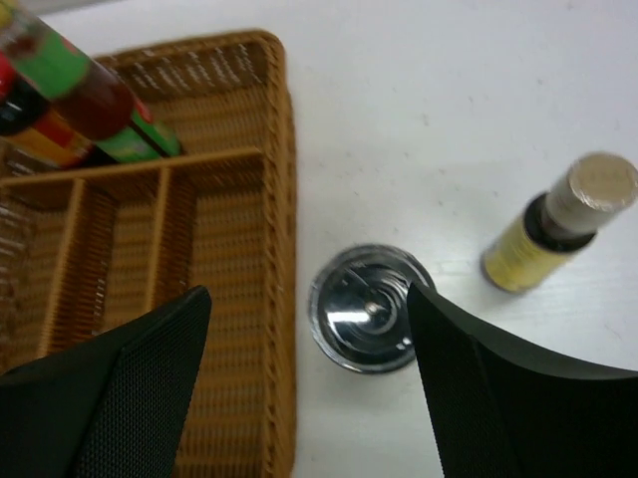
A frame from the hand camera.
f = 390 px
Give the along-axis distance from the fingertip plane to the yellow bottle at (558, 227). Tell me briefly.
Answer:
Close to 4.4 cm.
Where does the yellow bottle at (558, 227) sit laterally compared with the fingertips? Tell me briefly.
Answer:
Roughly 12.0 cm right.
